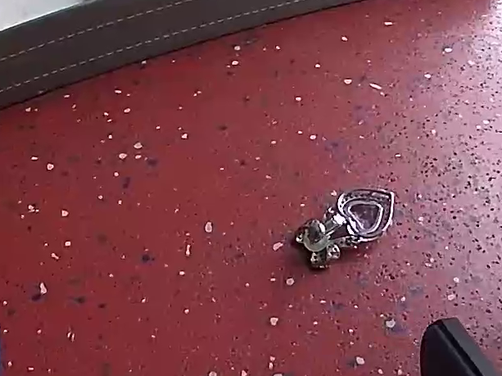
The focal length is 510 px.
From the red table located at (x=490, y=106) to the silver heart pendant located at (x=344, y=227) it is 4in.
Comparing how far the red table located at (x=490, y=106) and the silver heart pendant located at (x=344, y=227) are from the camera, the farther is the red table.
